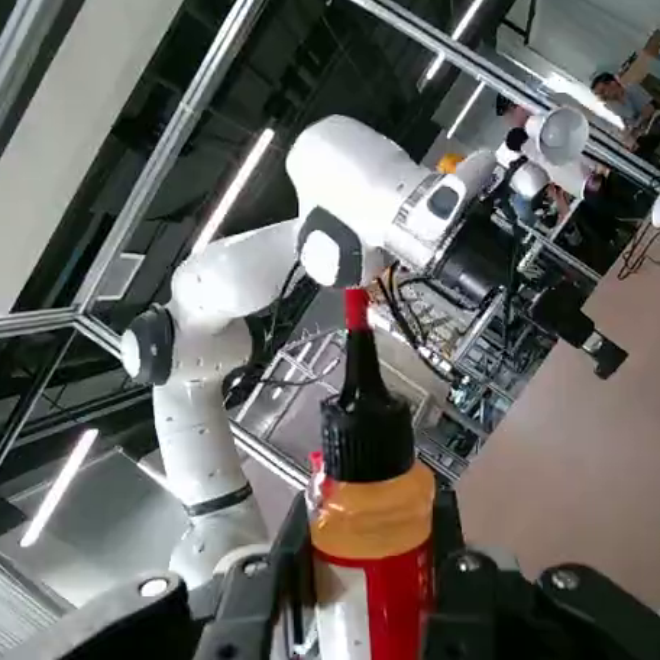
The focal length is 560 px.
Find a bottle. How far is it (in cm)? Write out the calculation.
Position in the image: (372, 500)
Endpoints: (322, 474), (433, 477)
Apparent span = √((433 - 322)² + (477 - 474)²) = 111 px
Real span ≈ 2.6 cm
Depth = focal length · real span / apparent span = 560 · 2.6 / 111 = 13.1 cm
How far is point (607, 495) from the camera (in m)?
0.629
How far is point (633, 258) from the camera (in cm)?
122.8
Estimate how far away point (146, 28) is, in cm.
251.3
